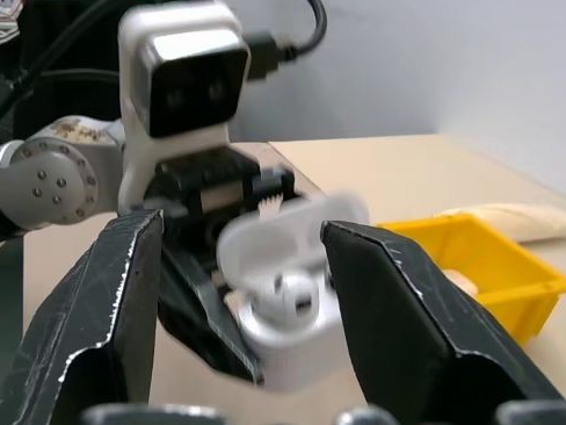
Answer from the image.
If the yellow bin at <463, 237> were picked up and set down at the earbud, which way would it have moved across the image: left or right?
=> Left
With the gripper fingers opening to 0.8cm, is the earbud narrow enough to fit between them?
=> Nope
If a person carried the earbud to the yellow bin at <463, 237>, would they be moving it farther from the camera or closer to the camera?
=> Farther
